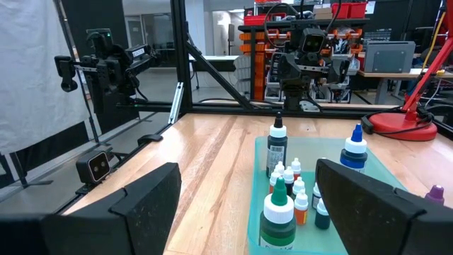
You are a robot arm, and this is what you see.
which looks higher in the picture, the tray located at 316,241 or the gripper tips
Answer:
The gripper tips.
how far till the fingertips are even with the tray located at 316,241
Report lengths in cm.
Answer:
About 12.0 centimeters.
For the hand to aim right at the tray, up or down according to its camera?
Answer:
Down.
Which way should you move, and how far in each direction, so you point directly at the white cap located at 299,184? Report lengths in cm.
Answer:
Right by 9.4 centimeters, down by 13.3 centimeters.
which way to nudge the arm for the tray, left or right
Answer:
Right.
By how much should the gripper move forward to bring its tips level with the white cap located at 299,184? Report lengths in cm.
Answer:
About 18.3 centimeters.
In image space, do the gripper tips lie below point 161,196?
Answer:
No.
